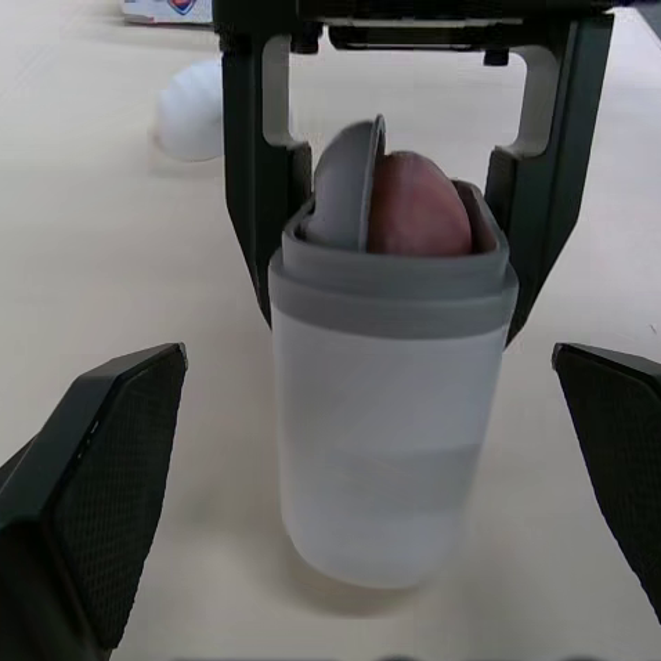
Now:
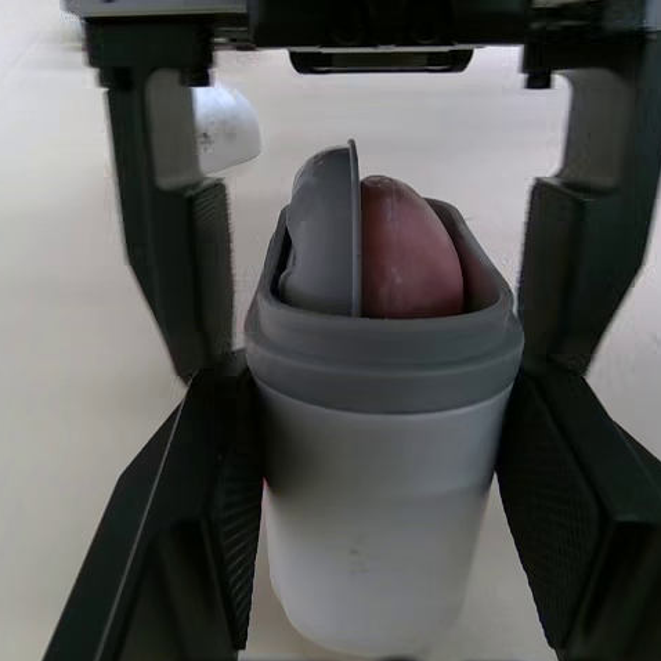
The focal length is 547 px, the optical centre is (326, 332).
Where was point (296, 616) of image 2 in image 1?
[309, 524]
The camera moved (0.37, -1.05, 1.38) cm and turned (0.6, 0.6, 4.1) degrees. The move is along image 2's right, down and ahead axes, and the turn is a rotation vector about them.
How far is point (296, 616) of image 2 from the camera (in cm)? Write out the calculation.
Match in image 1: (309, 524)
Lens distortion: small
With the camera's turn undone = (309, 524) rotated by (-0.6, -0.6, -4.1) degrees = (317, 531)
Parallax in y = 531 - 616 = -85 px
Pixels from centre = 531 - 332 = 199 px
Depth = (focal length * move down - pixels from centre * move ahead) / parallax = (547 * (-1.05) - 199 * 1.38) / (-85) = (-574.35 - 274.62) / (-85) = -848.97 / (-85) = 10.0 cm
